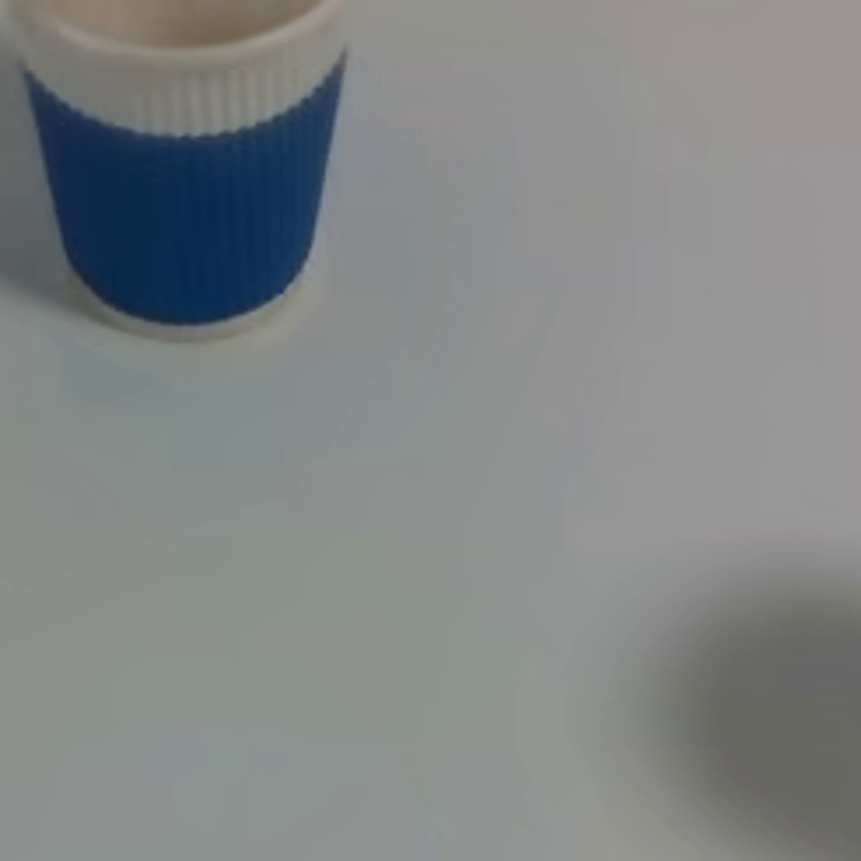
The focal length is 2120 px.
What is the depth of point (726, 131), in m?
0.496
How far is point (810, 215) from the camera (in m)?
0.477
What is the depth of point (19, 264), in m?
0.467
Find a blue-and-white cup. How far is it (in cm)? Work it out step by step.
Position in the image: (222, 176)
Endpoints: (29, 92), (341, 92)
Size in pixels = 341 − 29 = 312 px
True size ≈ 6.0 cm
Depth = focal length × true size / size in pixels = 2120 × 6.0 / 312 = 40.8 cm
